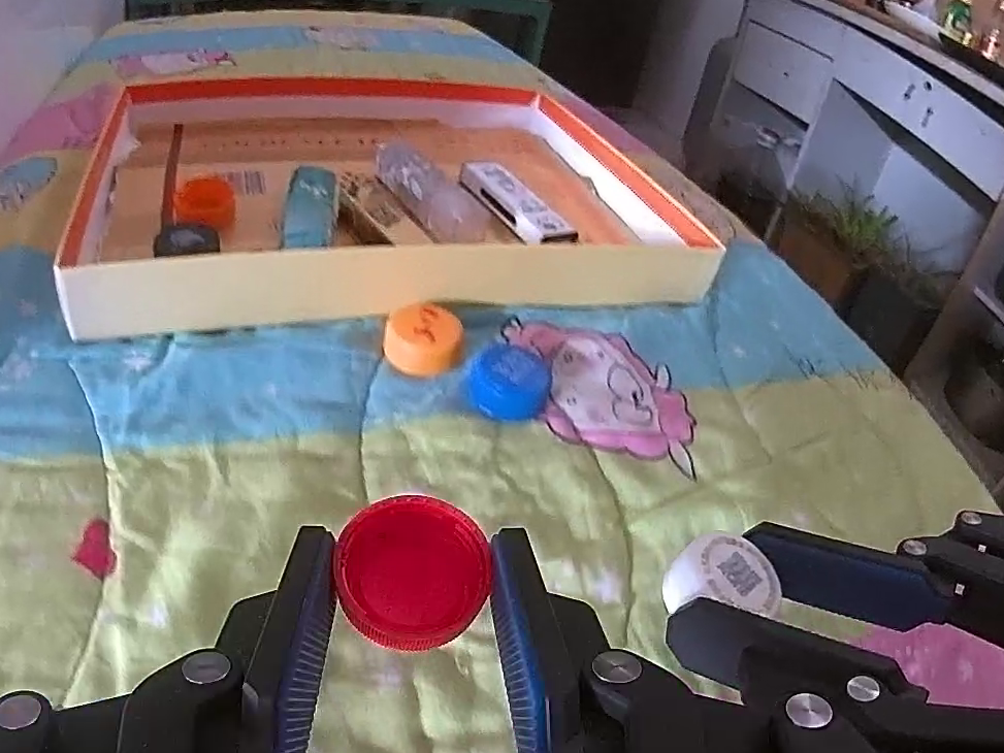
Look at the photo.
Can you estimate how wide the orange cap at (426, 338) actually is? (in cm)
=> Around 3.0 centimeters, I'd say.
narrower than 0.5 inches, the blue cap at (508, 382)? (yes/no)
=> No
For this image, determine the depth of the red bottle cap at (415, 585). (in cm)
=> Maybe 11.5 centimeters.
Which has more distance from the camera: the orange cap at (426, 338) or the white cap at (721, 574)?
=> I think the orange cap.
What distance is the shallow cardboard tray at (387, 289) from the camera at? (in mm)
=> Looks like 248 millimeters.
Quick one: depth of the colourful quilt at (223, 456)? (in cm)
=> About 19.4 centimeters from the camera.
